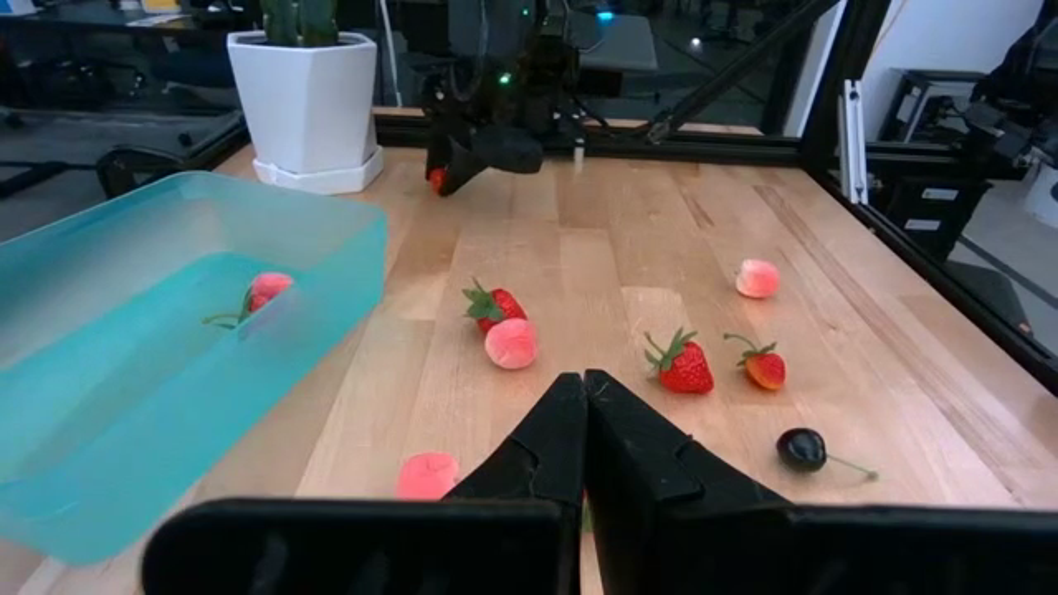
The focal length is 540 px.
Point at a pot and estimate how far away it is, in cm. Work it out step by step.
Pixel: (306, 99)
Edges: (245, 114), (370, 108)
Size in pixels = sqrt((370 - 245)^2 + (114 - 108)^2) = 125 px
True size: about 11.7 cm
Distance from the camera = focal length * true size / size in pixels = 540 * 11.7 / 125 = 50.5 cm
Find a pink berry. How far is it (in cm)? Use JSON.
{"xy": [427, 476], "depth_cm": 25.4}
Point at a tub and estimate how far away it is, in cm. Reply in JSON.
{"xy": [100, 333], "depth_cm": 35.5}
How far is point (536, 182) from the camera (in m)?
0.61
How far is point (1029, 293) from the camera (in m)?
2.24
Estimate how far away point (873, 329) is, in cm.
41.1
